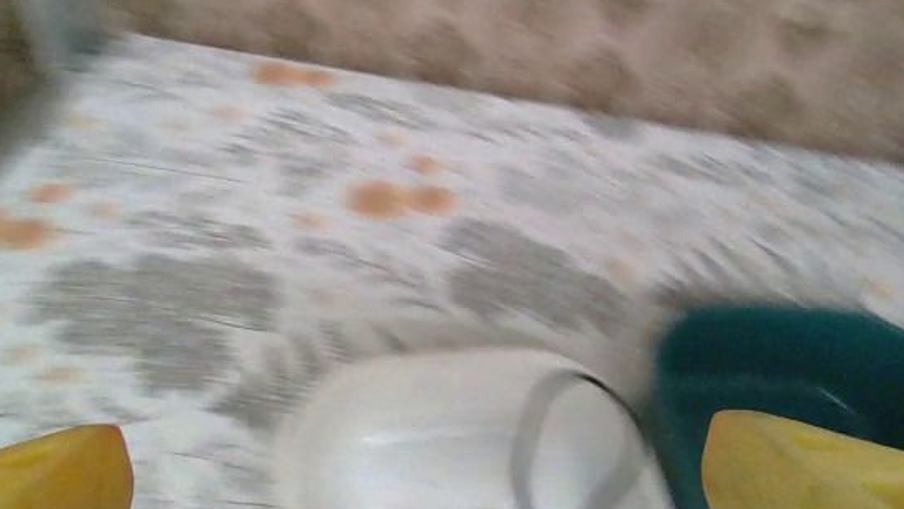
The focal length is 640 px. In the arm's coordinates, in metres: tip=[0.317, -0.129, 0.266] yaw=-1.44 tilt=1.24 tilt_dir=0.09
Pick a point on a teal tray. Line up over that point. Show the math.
Teal tray: pixel (835, 371)
Where the gripper would land: below the image
Offset right in the image ≈ 0.271 m
Offset up in the image ≈ 0.153 m
Image right, in the arm's axes = (cos(yaw), sin(yaw)) = (cos(-1.44), sin(-1.44)) = (0.130, -0.991)
Image up, in the arm's axes = (-sin(yaw), cos(yaw)) = (0.991, 0.130)
Move = offset right × image right + offset up × image up = 0.271 × (0.130, -0.991) + 0.153 × (0.991, 0.130) = (0.187, -0.249) m
Goal = tip + move = (0.317, -0.129) + (0.187, -0.249) = (0.504, -0.378) m
Distance to move = √(0.187² + (-0.249)²) = 0.311 m
Lined up before moving (within 0.02 m)? 0.311 ≥ 0.02, so no
